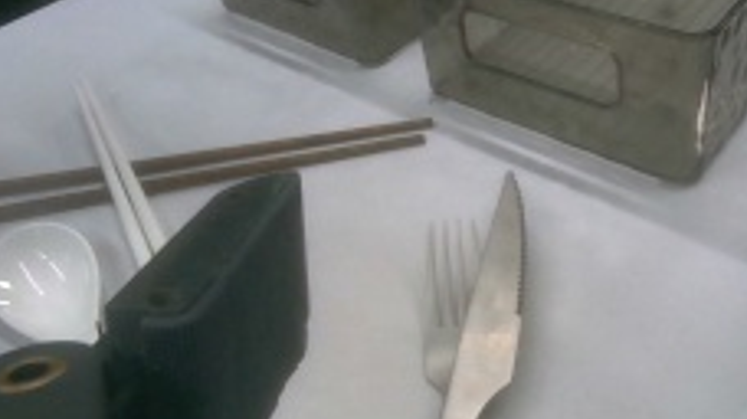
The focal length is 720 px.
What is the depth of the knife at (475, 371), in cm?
23.5
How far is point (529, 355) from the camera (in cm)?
25.4
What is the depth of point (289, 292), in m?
0.090
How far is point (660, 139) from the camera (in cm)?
29.6
